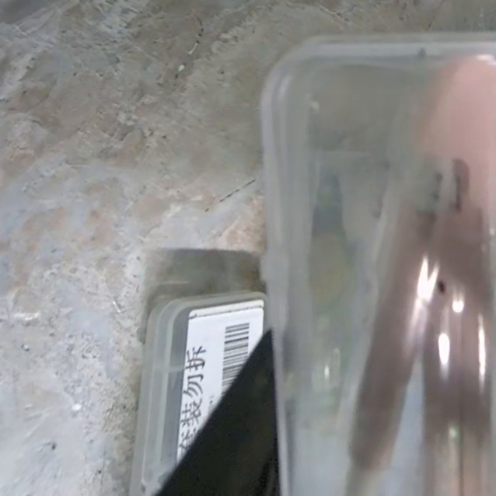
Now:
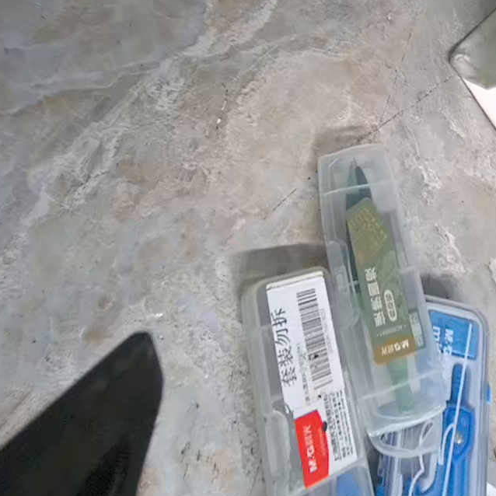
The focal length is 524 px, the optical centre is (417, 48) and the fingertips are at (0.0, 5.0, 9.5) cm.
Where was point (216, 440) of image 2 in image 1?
[67, 495]
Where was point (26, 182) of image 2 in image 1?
out of view
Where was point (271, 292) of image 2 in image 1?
[195, 322]
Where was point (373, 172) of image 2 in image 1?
[350, 188]
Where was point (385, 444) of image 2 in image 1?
out of view
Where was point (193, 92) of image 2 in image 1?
[156, 20]
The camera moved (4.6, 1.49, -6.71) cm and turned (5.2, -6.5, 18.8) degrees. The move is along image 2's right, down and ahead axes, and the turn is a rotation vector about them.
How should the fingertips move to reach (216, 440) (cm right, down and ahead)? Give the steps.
Match in image 1: (67, 495)
Lens distortion: small
With the camera's turn undone = (67, 495) rotated by (-5.2, 6.5, -18.8) degrees = (290, 643)
Disparity in y = 643 - 440 = 203 px
Pixels from centre = 643 - 48 = 595 px
Depth = (focal length * move down - pixels from centre * move ahead) / disparity = (524 * 1.49 - 595 * (-6.71)) / 203 = (780.76 - (-3992.45)) / 203 = 4773.21 / 203 = 23.5 cm
Right of the camera: about -9.0 cm
Down from the camera: about 16.5 cm
Offset = (right, down, depth) - fingertips = (-9.0, 16.5, 23.5) - (0.0, 5.0, 9.5) = (-9.0, 11.5, 14.0) cm
Between the fingers? no
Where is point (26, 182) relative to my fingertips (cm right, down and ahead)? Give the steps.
Match in image 1: out of view, so can't triangulate
Depth by eye: about 22.2 cm
Right of the camera: about -16.6 cm
Down from the camera: about 5.3 cm
Offset = (right, down, depth) - fingertips = (-16.6, 5.3, 22.2) - (0.0, 5.0, 9.5) = (-16.6, 0.3, 12.7) cm
Between the fingers? no
